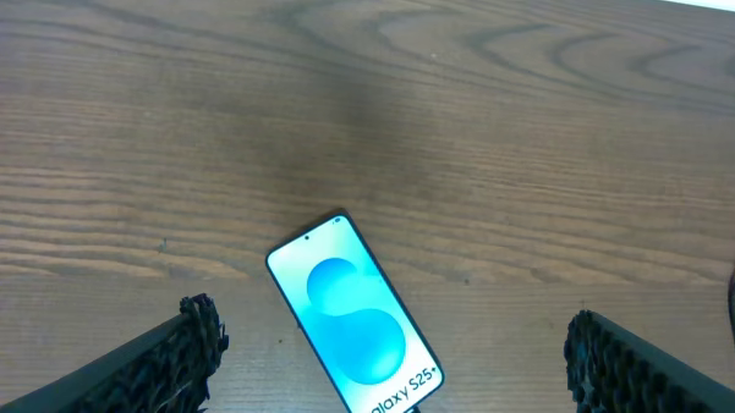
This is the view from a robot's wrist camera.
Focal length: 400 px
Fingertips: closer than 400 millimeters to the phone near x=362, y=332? yes
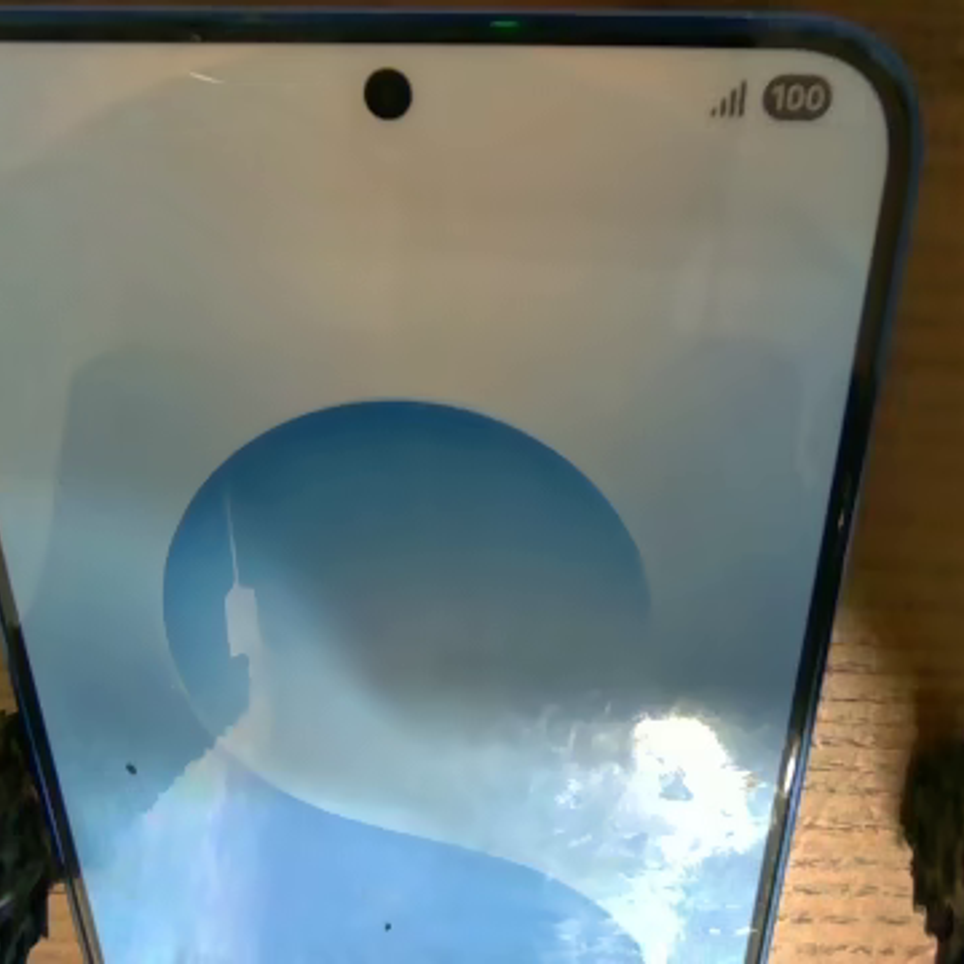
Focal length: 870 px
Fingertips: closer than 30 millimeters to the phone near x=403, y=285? no
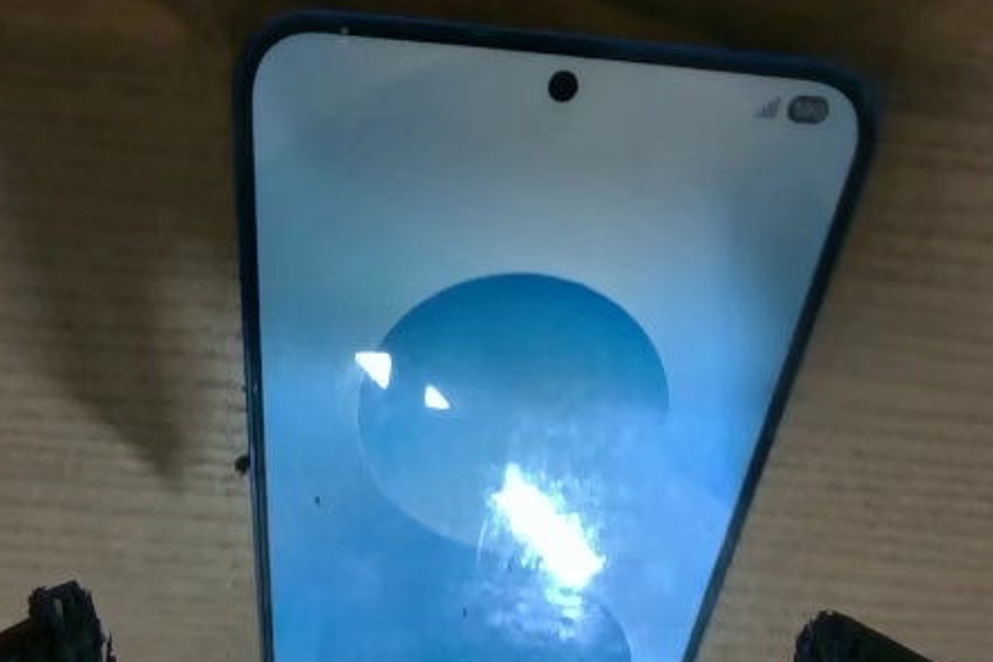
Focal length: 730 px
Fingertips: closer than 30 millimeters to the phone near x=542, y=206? no
